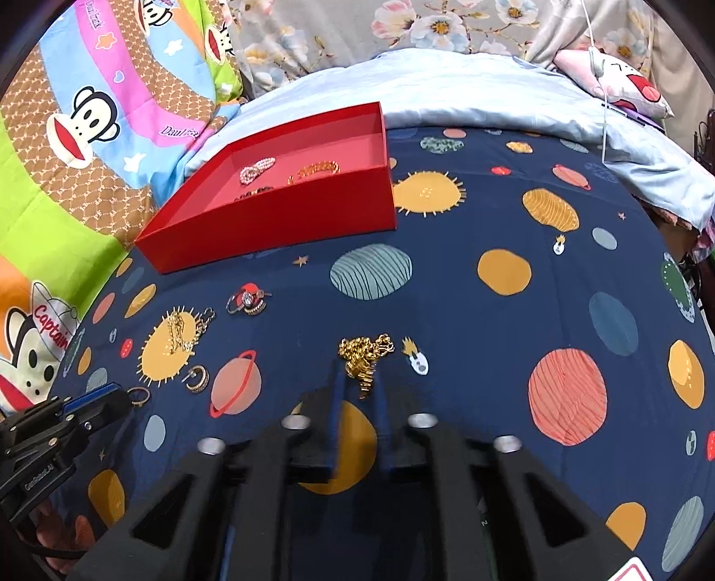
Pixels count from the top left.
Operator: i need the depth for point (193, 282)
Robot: 20.9 cm
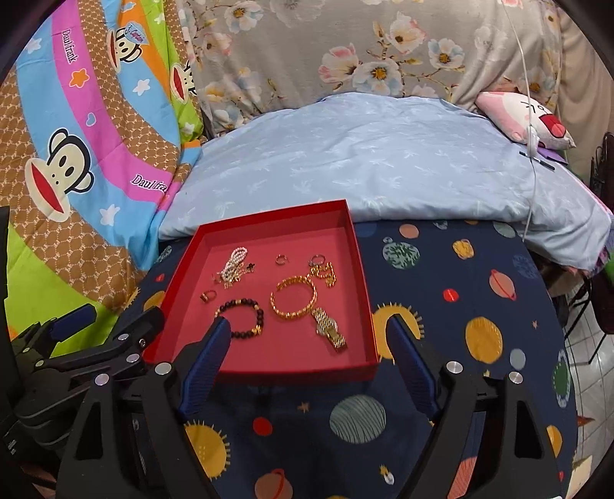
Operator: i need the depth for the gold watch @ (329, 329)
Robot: 23.7 cm
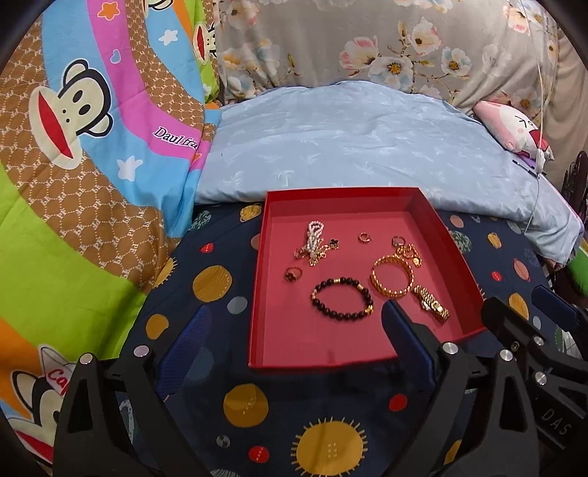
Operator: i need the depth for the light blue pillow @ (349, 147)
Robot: 44.8 cm
